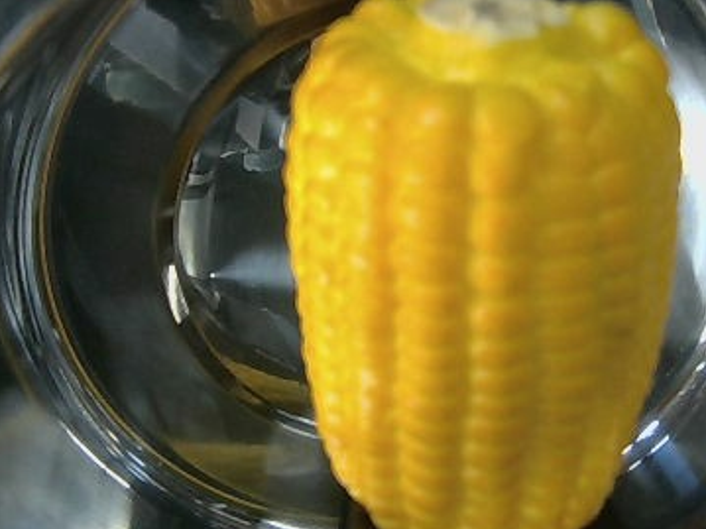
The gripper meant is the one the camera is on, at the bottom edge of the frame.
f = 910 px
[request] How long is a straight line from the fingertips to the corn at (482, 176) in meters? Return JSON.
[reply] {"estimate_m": 0.083}
